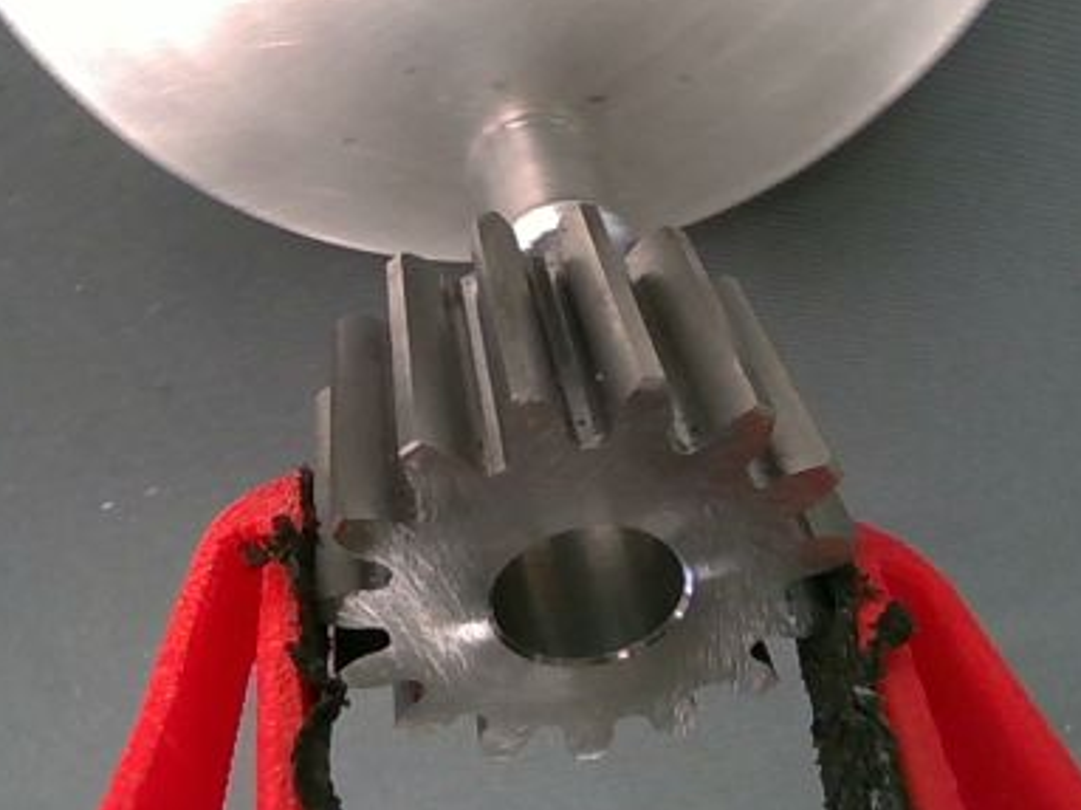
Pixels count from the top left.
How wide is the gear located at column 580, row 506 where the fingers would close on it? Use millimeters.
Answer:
~36mm
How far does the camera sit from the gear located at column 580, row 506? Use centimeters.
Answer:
~7.7cm
